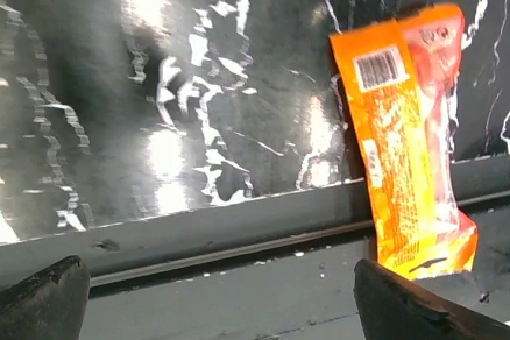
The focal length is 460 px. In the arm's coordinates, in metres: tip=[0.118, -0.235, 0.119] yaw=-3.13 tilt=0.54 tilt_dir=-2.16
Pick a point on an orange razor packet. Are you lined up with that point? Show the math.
Orange razor packet: pixel (399, 64)
Going straight down, the gripper lands at: (159, 166)
Offset right in the image ≈ 0.128 m
Offset up in the image ≈ 0.053 m
Image right, in the arm's axes = (cos(yaw), sin(yaw)) = (cos(-3.13), sin(-3.13)) = (-1.000, -0.012)
Image up, in the arm's axes = (-sin(yaw), cos(yaw)) = (0.012, -1.000)
Move = offset right · image right + offset up · image up = 0.128 · (-1.000, -0.012) + 0.053 · (0.012, -1.000) = (-0.127, -0.055) m
Goal = tip + move = (0.118, -0.235) + (-0.127, -0.055) = (-0.009, -0.290) m
Length of the move = √((-0.127)² + (-0.055)²) = 0.138 m
Lined up (within 0.02 m)? 0.138 ≥ 0.02, so no
